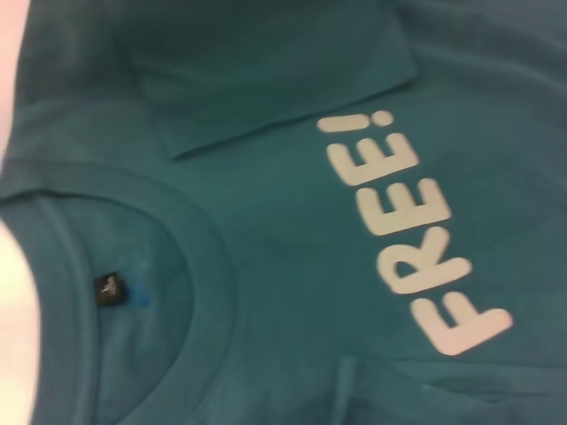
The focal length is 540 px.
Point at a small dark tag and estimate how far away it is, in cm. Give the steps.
Position in the image: (111, 292)
Endpoints: (107, 273), (113, 306)
Size in the image = √((113 - 107)² + (306 - 273)²) = 34 px
Real size ≈ 1.9 cm
Distance = focal length × real size / size in the image = 540 × 1.9 / 34 = 30.2 cm
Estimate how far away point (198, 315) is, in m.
0.286
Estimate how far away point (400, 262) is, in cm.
31.0
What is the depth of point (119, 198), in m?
0.327
